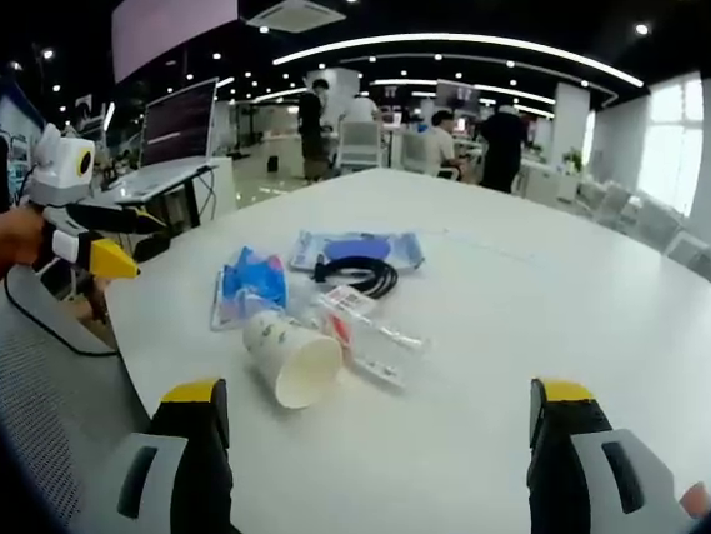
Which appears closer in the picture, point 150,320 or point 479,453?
point 479,453

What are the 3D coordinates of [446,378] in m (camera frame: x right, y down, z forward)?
(0.089, 0.111, 0.236)

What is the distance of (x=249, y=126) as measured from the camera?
4862 mm

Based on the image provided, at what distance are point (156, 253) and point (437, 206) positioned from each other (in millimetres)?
717

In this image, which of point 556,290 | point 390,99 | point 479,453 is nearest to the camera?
point 479,453

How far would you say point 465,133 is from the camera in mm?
2897

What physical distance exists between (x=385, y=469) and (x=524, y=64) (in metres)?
5.766

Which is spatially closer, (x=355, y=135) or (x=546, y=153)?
(x=355, y=135)

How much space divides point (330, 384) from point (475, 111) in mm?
3616

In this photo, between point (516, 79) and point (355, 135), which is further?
point (516, 79)

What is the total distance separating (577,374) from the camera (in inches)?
8.21

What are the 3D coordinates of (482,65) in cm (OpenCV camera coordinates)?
(257.7, -426.7, 387.7)

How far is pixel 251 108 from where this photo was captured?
186.92 inches

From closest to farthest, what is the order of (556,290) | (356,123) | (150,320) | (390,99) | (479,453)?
(479,453) → (150,320) → (556,290) → (356,123) → (390,99)

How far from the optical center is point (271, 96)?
4.828m

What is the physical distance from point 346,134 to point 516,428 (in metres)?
3.170

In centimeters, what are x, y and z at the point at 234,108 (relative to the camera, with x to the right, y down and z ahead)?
(-272.9, -345.6, 461.5)

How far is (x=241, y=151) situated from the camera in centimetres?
491.5

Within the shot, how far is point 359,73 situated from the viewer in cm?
480.3

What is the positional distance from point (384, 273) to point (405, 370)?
0.509ft

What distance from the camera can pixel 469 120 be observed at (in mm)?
2814

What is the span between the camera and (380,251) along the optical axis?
434 millimetres

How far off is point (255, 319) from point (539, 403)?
23.6 centimetres
